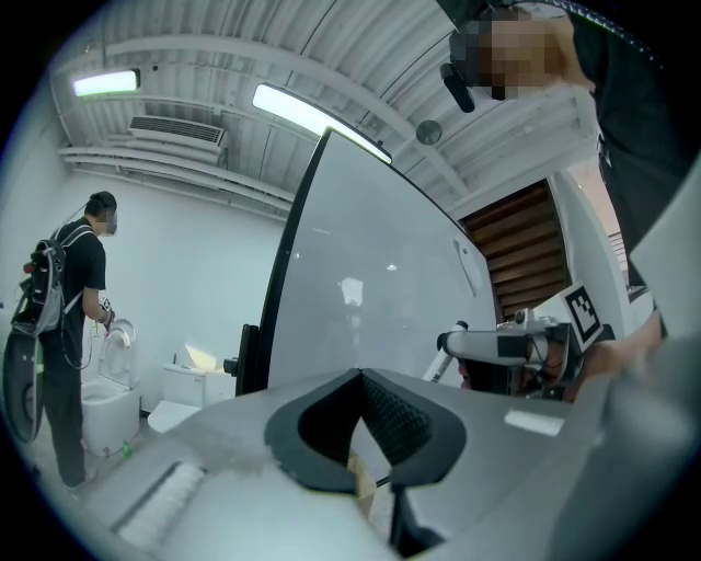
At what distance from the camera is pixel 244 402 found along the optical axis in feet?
0.199

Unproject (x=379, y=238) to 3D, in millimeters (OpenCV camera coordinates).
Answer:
(62, -103, 376)

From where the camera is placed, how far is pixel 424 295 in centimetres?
42.7

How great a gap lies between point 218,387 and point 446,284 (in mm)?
2122

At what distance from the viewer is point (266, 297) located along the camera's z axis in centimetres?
21.4

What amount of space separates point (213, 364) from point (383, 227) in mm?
2002

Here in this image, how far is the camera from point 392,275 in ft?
1.219

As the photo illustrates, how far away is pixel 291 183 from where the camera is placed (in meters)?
1.847

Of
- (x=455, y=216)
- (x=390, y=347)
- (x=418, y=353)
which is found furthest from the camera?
(x=455, y=216)

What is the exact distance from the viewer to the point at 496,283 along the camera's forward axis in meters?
2.334

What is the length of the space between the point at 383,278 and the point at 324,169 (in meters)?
0.285

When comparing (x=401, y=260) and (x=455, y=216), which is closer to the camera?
(x=401, y=260)

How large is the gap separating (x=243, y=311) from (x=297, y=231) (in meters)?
1.784

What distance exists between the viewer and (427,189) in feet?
5.833

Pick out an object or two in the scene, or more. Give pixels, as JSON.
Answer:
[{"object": "ribbed ceiling", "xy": [219, 66]}]

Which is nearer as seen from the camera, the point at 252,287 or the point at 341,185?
the point at 341,185

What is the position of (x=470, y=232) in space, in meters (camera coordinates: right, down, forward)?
(1.759, -0.742, 2.119)

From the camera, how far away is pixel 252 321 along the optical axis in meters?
1.636
